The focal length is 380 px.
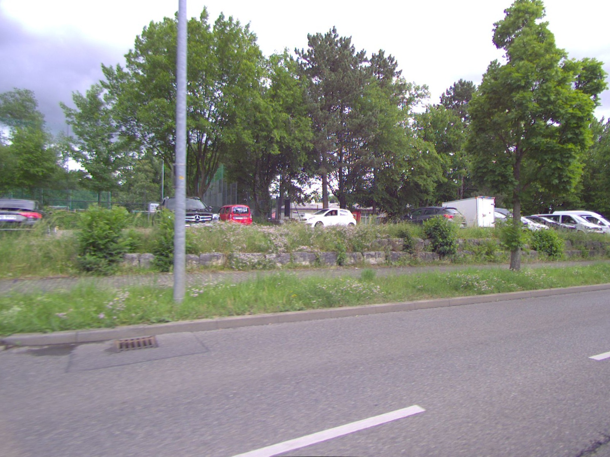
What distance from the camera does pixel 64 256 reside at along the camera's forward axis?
31.1ft

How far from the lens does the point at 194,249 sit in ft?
35.5

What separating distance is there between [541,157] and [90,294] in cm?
1113

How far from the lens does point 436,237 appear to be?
14982 millimetres

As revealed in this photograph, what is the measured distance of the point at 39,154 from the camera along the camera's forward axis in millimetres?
22635

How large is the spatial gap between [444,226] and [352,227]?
4.36 meters

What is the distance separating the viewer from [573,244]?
20.8m

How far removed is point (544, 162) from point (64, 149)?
26.9 meters

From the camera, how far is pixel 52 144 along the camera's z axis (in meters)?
26.1

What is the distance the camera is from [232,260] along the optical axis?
35.6ft

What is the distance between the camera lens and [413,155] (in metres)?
35.4

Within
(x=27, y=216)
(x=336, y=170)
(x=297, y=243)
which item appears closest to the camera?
(x=27, y=216)

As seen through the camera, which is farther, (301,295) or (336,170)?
(336,170)

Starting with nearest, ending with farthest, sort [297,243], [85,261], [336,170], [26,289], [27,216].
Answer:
[26,289] → [85,261] → [27,216] → [297,243] → [336,170]

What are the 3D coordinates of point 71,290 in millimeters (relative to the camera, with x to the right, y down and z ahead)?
(-3973, 1009, 6561)

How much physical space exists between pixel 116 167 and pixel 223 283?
24.5 metres

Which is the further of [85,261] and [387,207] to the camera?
[387,207]

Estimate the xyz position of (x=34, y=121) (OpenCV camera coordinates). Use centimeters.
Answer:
(-1809, -688, 2592)

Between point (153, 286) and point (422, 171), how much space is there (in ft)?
98.8

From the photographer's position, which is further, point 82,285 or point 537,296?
point 537,296

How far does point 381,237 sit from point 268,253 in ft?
16.0

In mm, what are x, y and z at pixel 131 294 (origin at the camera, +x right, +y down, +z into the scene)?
(-2980, 1087, 6570)

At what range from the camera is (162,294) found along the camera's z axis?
6.46 metres
